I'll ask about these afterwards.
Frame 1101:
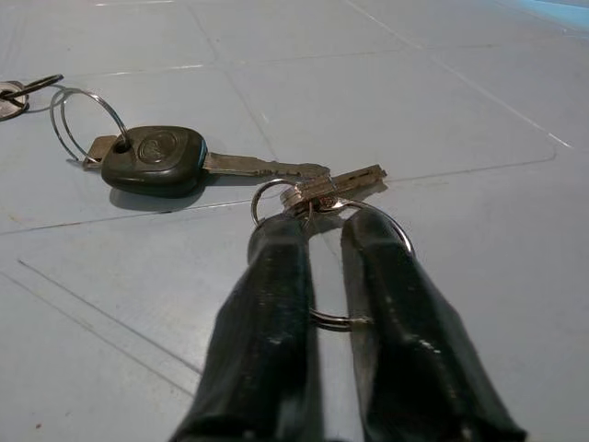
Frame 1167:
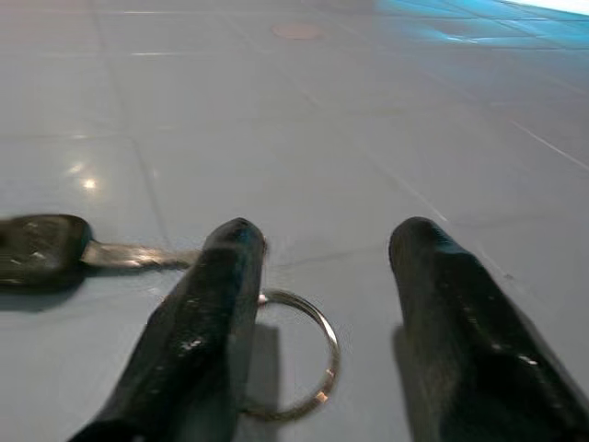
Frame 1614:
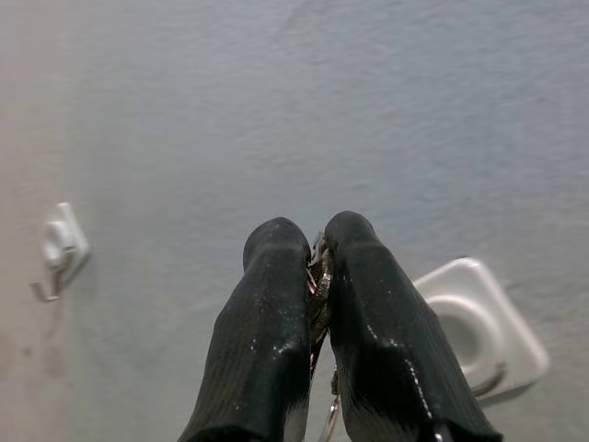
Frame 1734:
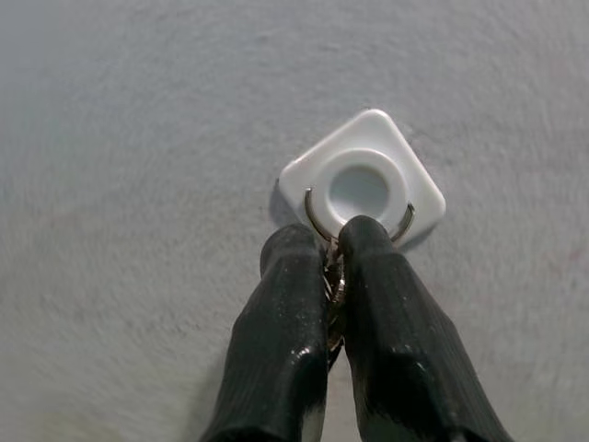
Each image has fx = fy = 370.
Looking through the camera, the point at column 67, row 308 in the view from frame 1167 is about 12.4 centimeters away.
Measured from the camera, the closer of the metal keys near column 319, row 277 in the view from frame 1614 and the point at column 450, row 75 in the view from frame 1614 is the metal keys near column 319, row 277 in the view from frame 1614.
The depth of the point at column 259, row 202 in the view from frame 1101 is 13.4 centimeters.
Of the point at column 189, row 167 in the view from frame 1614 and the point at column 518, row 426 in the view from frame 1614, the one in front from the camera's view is the point at column 518, row 426 in the view from frame 1614.
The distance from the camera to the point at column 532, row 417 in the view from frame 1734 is 11.5 centimeters.
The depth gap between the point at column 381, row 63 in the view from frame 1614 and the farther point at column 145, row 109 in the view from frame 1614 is 7.6 centimeters.
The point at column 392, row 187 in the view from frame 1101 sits 14.2 centimeters from the camera.
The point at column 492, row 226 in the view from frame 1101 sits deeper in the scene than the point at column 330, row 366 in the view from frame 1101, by 4.2 centimeters.
